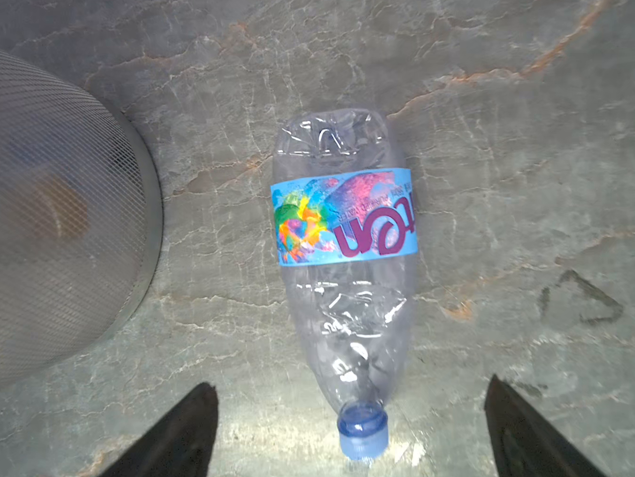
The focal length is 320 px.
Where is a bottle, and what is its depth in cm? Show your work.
Pixel: (341, 190)
Endpoints: (332, 111), (369, 458)
Span in pixels = √((369 - 332)² + (458 - 111)²) = 349 px
Physical span ≈ 19.2 cm
Distance from the camera = focal length × physical span / span in pixels = 320 × 19.2 / 349 = 17.6 cm
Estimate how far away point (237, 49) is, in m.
0.247
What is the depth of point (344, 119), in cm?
18.3
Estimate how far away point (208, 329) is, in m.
0.249
